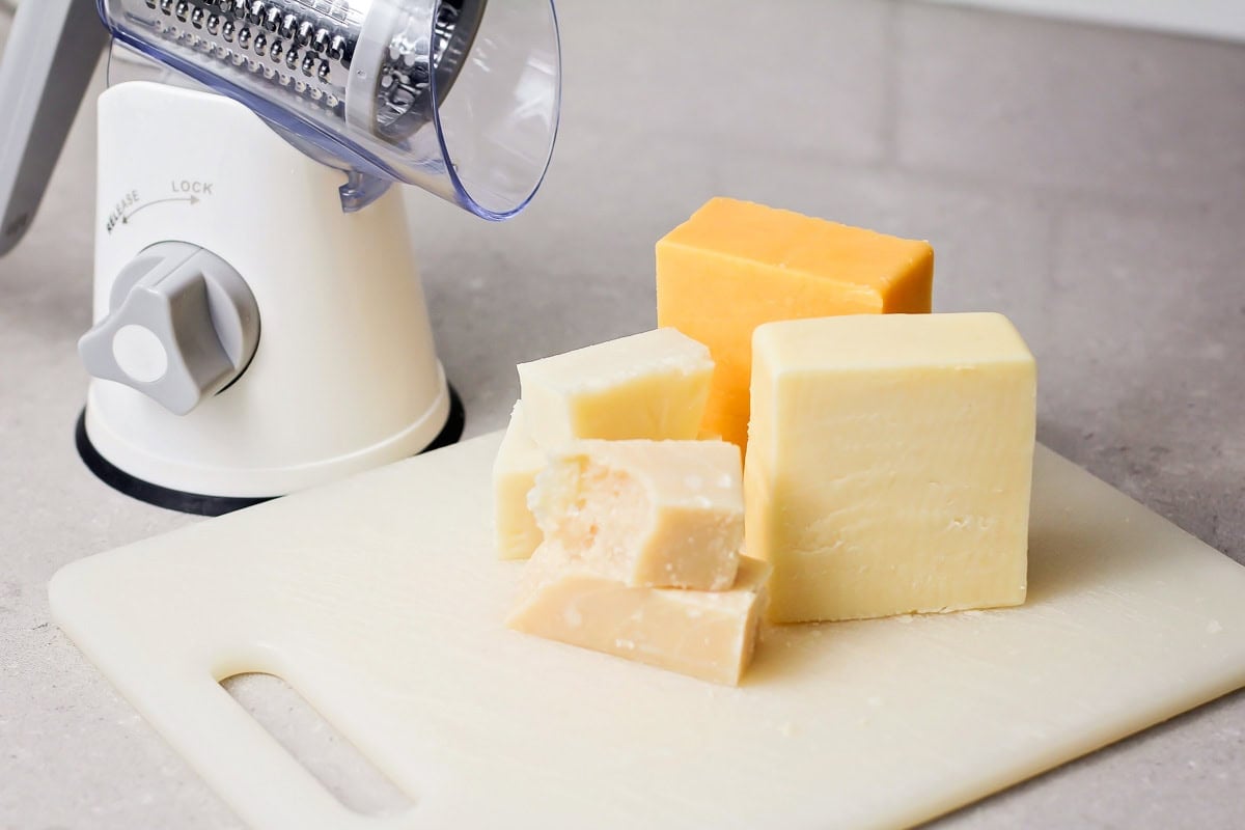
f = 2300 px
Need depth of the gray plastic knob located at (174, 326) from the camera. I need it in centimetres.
67.4 cm
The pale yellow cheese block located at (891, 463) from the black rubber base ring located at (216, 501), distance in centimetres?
21.9 cm
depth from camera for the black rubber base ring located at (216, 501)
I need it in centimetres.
71.2 cm
